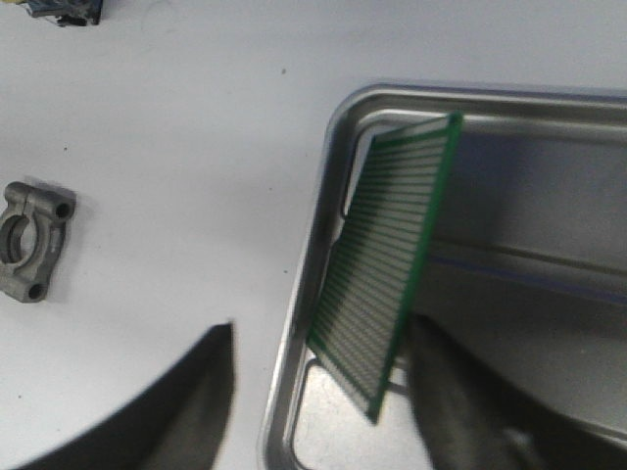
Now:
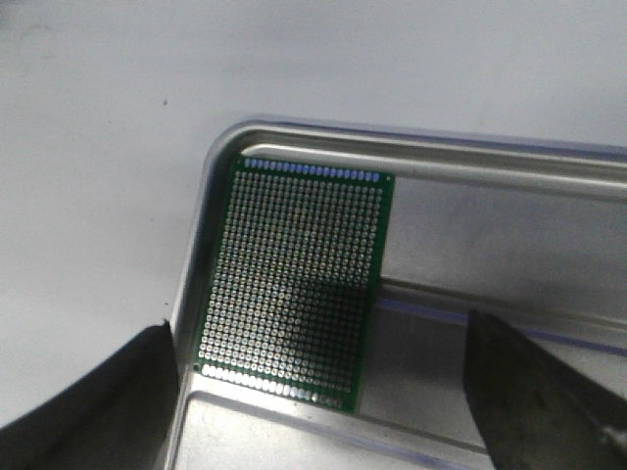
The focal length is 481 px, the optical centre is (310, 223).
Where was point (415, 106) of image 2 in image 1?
[562, 62]
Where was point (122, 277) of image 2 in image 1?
[242, 244]
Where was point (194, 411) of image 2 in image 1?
[314, 378]
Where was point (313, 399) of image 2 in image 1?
hidden
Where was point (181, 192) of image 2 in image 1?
[299, 161]
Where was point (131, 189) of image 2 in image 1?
[250, 158]
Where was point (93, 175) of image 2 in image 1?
[214, 145]
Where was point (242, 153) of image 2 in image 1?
[364, 119]
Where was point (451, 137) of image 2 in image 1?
[604, 96]
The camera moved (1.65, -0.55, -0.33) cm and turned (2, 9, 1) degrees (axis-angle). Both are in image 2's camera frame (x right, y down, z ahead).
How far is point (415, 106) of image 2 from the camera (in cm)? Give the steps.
Match in image 1: (562, 62)
Lens distortion: small
With the camera's turn undone = (562, 62) rotated by (-2, -9, -1) degrees = (468, 87)
Disparity in x = 468 - 415 = 53 px
Pixels from centre = 468 - 310 = 158 px
Depth = (focal length * move right - pixels from centre * move ahead) / disparity = (481 * 1.65 - 158 * (-0.33)) / 53 = (793.65 - (-52.14)) / 53 = 845.79 / 53 = 16.0 cm
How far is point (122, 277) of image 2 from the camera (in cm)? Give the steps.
Match in image 1: (242, 244)
Lens distortion: small
With the camera's turn undone = (242, 244) rotated by (-2, -9, -1) degrees = (163, 264)
Disparity in x = 163 - 122 = 41 px
Pixels from centre = 163 - 310 = -147 px
Depth = (focal length * move right - pixels from centre * move ahead) / disparity = (481 * 1.65 - (-147) * (-0.33)) / 41 = (793.65 - 48.51) / 41 = 745.14 / 41 = 18.2 cm
